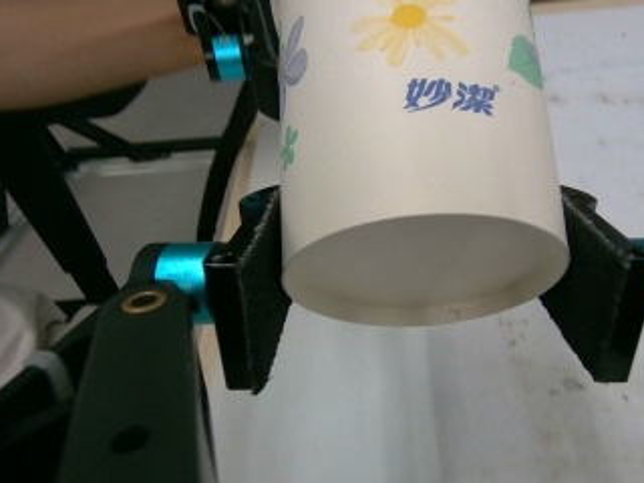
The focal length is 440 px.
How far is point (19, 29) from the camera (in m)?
0.299
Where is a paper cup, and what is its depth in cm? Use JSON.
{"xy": [423, 228], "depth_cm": 7.3}
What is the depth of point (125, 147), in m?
1.578
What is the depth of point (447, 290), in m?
0.096
